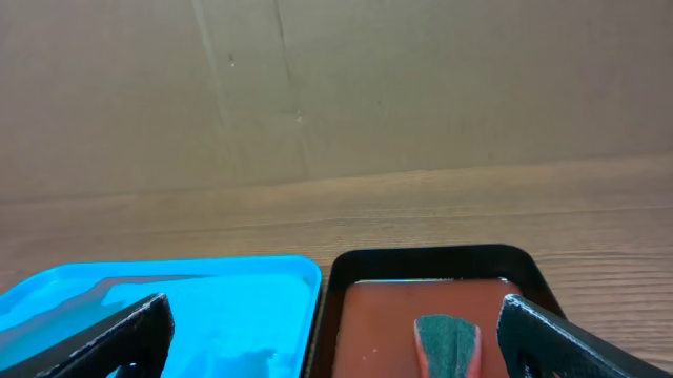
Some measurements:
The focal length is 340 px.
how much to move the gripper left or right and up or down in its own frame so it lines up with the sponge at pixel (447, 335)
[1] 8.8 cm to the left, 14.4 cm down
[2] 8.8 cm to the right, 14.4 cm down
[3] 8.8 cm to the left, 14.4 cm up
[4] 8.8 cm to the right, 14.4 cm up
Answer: 2
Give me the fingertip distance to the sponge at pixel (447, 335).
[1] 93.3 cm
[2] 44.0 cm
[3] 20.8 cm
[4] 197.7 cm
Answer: 3
